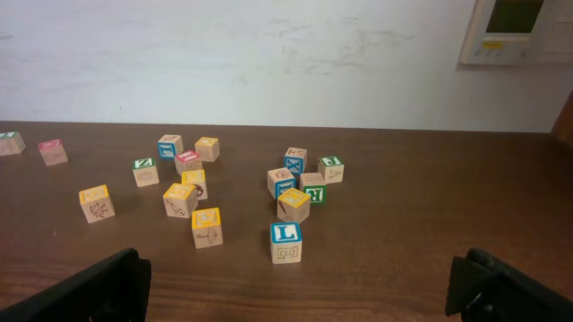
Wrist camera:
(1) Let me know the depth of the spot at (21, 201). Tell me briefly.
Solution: Along the camera's viewing axis, the spot at (21, 201) is 0.395 meters out.
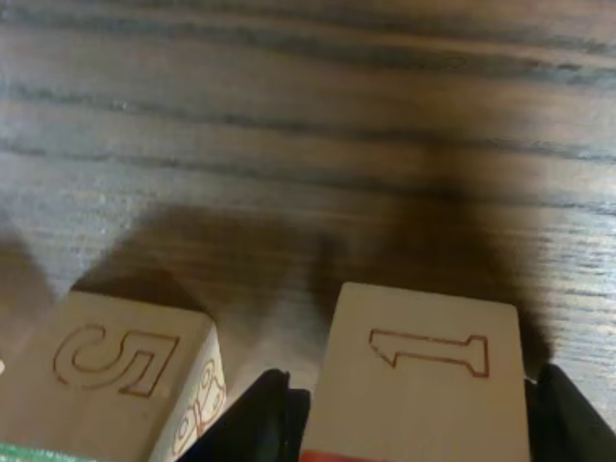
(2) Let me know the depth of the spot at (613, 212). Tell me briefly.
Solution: Along the camera's viewing axis, the spot at (613, 212) is 0.070 meters out.
